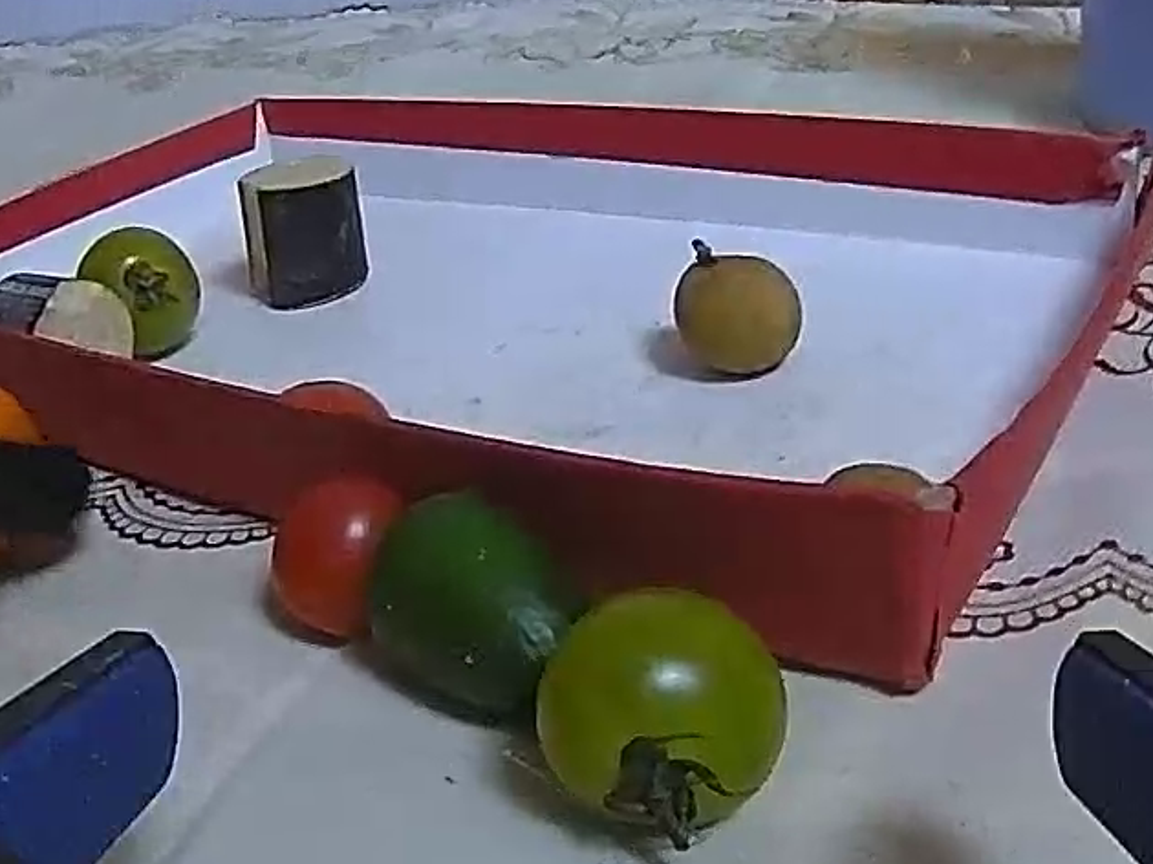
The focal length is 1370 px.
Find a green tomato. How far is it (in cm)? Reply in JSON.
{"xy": [657, 712], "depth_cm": 17.2}
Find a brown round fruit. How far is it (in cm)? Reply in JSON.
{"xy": [740, 315], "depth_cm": 30.3}
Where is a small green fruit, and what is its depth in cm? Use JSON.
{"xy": [140, 266], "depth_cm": 33.6}
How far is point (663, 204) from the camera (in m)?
0.410
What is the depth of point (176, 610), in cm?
24.3
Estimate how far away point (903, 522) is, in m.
0.193
